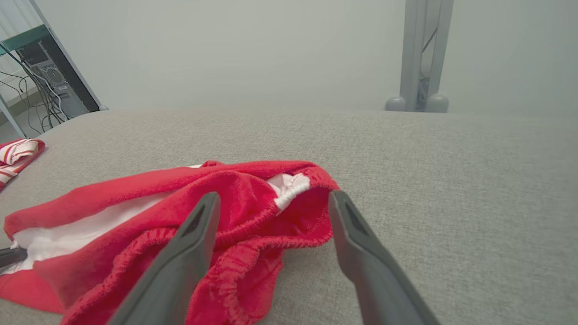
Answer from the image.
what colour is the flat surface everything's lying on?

grey

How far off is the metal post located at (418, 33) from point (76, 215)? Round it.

57 cm

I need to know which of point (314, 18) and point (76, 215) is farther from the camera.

point (314, 18)

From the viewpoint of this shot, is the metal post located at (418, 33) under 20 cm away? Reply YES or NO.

NO

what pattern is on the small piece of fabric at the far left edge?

red and white stripes

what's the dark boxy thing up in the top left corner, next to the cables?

looks like a computer tower

